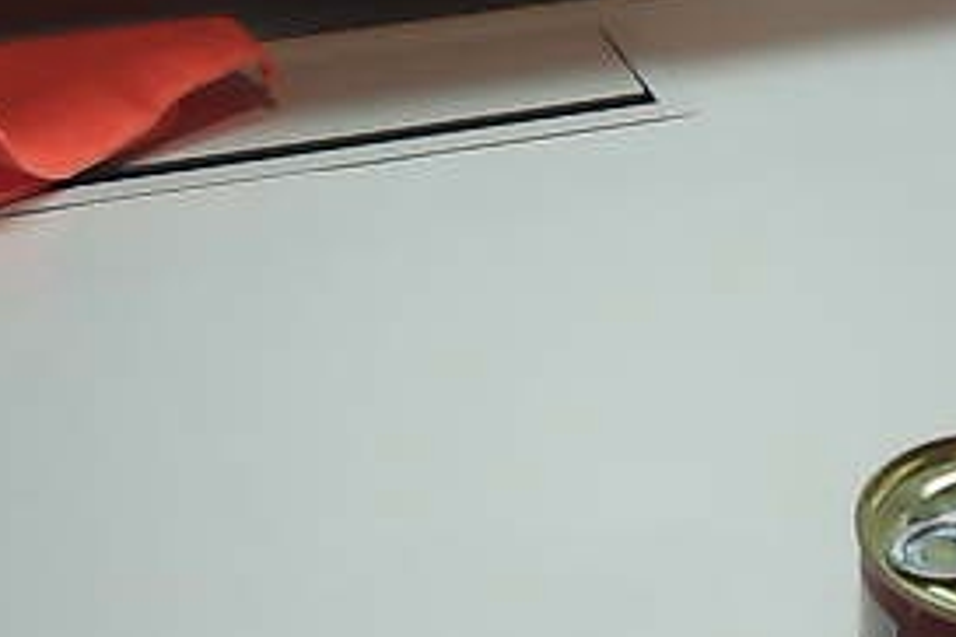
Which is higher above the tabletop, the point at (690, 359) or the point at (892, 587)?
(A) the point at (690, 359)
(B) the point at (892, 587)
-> (B)
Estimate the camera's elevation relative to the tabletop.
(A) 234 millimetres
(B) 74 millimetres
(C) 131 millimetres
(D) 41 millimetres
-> (A)
